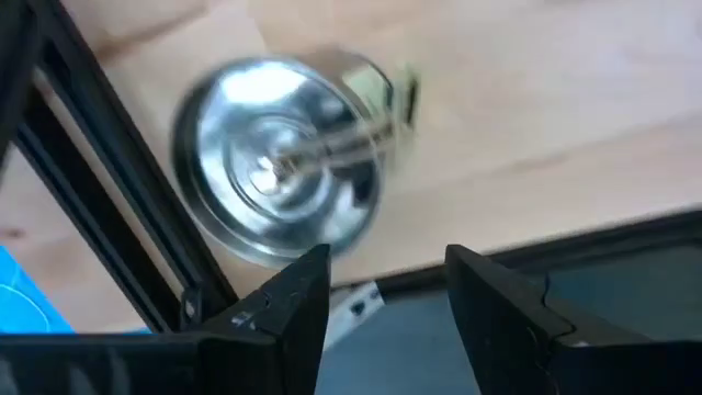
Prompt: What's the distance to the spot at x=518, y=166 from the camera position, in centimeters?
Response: 20.6 cm

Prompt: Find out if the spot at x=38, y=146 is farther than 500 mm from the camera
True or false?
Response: false

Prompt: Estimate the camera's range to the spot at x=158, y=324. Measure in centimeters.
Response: 26.1 cm

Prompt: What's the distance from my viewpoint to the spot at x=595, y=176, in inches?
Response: 8.0 in

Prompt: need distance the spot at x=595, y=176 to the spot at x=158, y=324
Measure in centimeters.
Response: 30.8 cm

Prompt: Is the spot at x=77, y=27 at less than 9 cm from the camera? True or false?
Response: false

